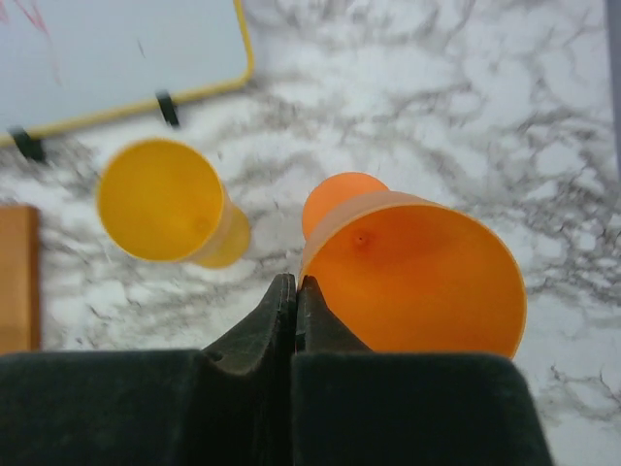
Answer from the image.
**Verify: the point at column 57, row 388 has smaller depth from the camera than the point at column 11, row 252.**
Yep.

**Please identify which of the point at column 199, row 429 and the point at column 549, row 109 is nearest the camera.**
The point at column 199, row 429.

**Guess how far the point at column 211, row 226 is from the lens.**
Approx. 0.368 m.

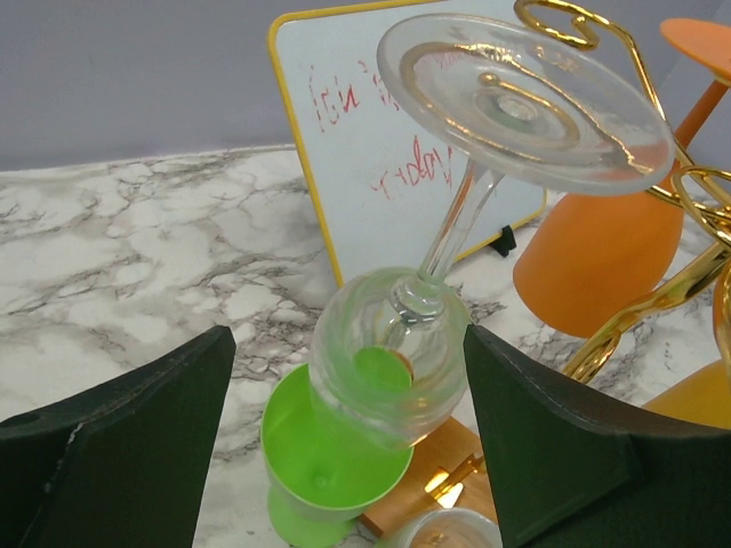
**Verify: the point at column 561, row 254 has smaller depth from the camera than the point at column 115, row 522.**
Nope.

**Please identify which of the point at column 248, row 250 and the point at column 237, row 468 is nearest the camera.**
The point at column 237, row 468.

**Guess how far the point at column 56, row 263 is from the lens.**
Approx. 0.457 m.

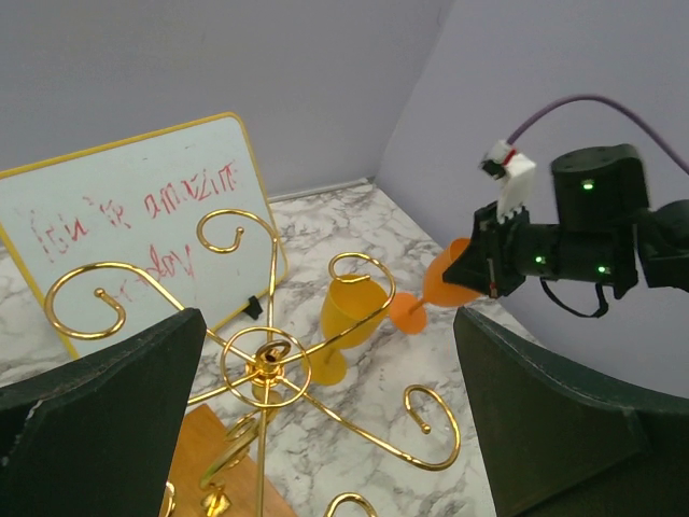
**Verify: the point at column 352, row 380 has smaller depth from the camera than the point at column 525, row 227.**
Nope.

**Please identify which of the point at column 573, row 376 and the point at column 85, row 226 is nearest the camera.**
The point at column 573, row 376.

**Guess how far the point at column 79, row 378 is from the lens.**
Approx. 0.085 m.

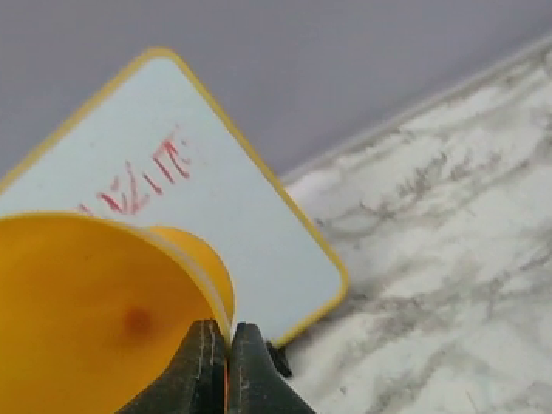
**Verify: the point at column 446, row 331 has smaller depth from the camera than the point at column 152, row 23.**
Yep.

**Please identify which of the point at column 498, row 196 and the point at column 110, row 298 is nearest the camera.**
The point at column 110, row 298.

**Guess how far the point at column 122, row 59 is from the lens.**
Approx. 0.620 m.

